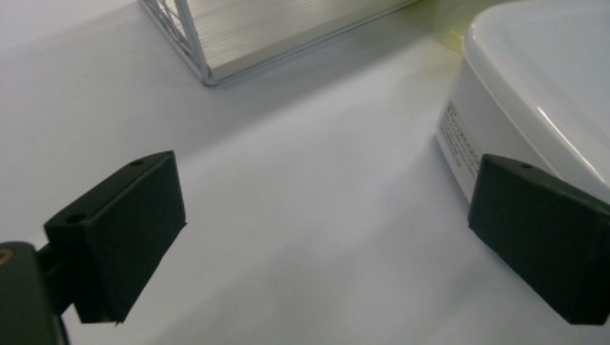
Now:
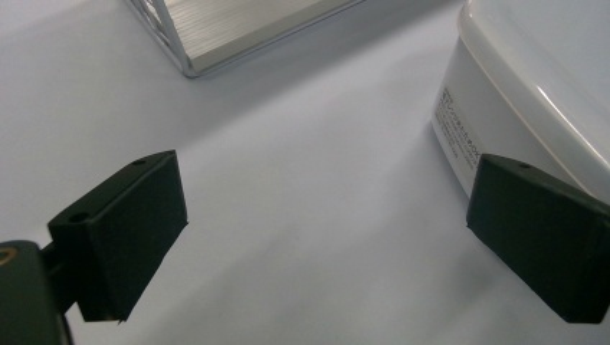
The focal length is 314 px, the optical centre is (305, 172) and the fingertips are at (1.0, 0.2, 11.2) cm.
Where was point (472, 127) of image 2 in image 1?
[474, 138]
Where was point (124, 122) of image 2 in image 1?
[143, 127]
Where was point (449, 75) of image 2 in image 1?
[454, 91]
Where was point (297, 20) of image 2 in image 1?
[311, 36]
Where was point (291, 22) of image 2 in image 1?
[305, 37]
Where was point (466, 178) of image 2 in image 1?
[468, 186]
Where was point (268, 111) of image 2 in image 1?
[281, 120]
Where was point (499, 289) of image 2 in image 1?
[495, 289]
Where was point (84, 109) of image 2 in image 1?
[105, 113]
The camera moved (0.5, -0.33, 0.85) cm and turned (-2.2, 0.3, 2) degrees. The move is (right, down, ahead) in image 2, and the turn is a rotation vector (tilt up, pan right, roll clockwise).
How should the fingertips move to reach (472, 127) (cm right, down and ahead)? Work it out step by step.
In image 1: (474, 138)
Lens distortion: small
With the camera's turn undone = (474, 138) rotated by (2.2, -0.3, -2) degrees = (471, 120)
Shift in y = 120 - 127 = -7 px, too small to triangulate
Estimated depth ≈ 12.3 cm
Right of the camera = (x - centre x) × depth / focal length = (472 - 305) × 12.3 / 314 = 6.5 cm
Down from the camera = (y - centre y) × depth / focal length = (127 - 172) × 12.3 / 314 = -1.8 cm
Offset = (right, down, depth) - fingertips = (6.5, -1.8, 12.3) - (1.0, 0.2, 11.2) = (5.5, -2.0, 1.1) cm
Would closing now pinch that exact spot? no
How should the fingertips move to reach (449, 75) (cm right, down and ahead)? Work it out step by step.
In image 1: (454, 91)
Lens distortion: small
With the camera's turn undone = (454, 91) rotated by (2.2, -0.3, -2) degrees = (450, 73)
Shift in y = 73 - 75 = -2 px, too small to triangulate
Estimated depth ≈ 13.1 cm
Right of the camera = (x - centre x) × depth / focal length = (449 - 305) × 13.1 / 314 = 6.0 cm
Down from the camera = (y - centre y) × depth / focal length = (75 - 172) × 13.1 / 314 = -4.0 cm
Offset = (right, down, depth) - fingertips = (6.0, -4.0, 13.1) - (1.0, 0.2, 11.2) = (5.0, -4.2, 1.9) cm
Would closing now pinch that exact spot? no
